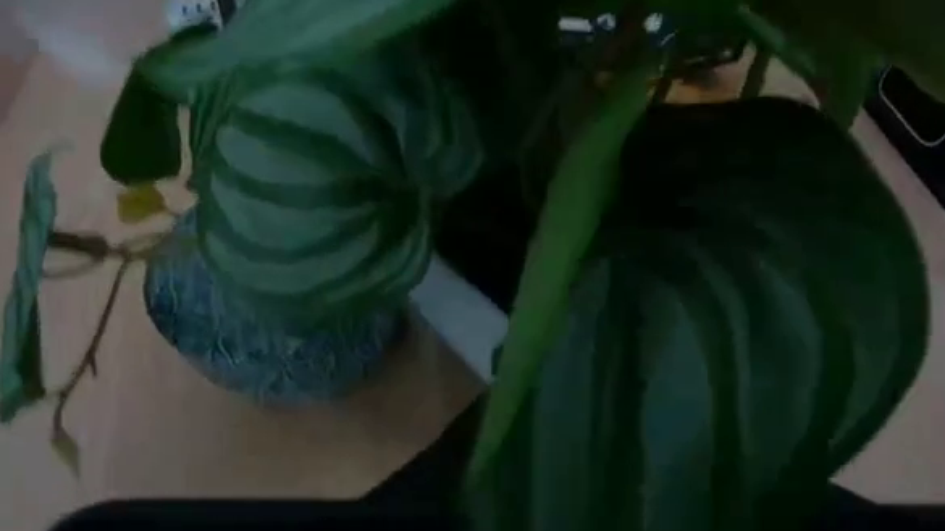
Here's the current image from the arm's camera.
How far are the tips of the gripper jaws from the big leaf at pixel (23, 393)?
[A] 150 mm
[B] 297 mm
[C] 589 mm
A
